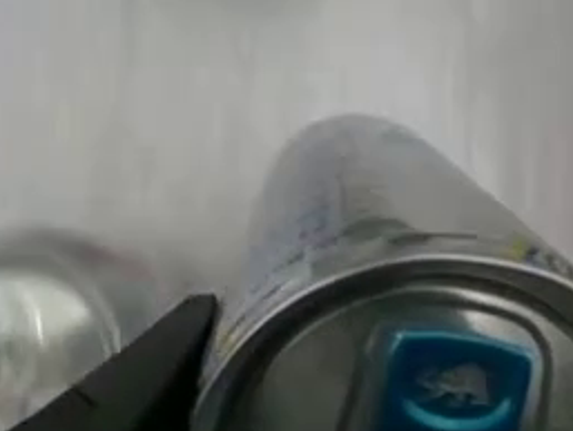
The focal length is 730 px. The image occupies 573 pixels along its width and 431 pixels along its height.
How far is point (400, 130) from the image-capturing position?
0.30 meters

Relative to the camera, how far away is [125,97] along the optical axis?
0.997 feet

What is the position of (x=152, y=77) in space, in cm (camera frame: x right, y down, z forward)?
(-5.5, -5.7, 30.5)

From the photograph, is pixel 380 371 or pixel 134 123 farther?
pixel 134 123

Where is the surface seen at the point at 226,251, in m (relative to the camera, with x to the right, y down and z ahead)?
(-0.024, 0.015, 0.300)

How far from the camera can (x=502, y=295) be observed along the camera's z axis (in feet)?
0.24

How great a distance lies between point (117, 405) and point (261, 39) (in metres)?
0.25

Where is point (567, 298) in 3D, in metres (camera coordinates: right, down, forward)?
(0.029, 0.008, 0.073)

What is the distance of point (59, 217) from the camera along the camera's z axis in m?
0.30

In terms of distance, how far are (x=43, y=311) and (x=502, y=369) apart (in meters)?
0.13

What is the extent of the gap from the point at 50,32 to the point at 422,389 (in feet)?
0.90

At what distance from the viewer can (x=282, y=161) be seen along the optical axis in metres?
0.29

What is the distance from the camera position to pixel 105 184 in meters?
0.30

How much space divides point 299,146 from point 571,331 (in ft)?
0.74

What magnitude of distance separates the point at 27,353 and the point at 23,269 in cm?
2.1

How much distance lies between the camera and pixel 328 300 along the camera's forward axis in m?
0.07

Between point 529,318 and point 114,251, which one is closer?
point 529,318

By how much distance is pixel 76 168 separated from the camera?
301 mm

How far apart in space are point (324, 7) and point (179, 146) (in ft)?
0.28

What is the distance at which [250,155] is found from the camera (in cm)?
30.4
